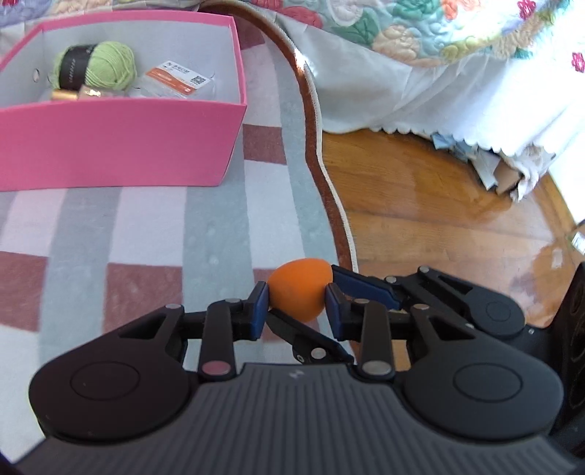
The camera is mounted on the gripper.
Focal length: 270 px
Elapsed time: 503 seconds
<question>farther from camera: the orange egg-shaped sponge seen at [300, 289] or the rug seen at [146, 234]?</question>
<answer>the rug</answer>
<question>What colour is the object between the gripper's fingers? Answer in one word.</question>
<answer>Orange</answer>
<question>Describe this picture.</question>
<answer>A black gripper is at a rounded object above a striped cloth, with an open box holding yarn and other items nearby, and a wooden floor and floral bedding to the right.</answer>
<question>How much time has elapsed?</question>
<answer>503 seconds have elapsed.</answer>
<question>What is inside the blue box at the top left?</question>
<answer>The box is pink, not blue; it holds green yarn and other small items.</answer>
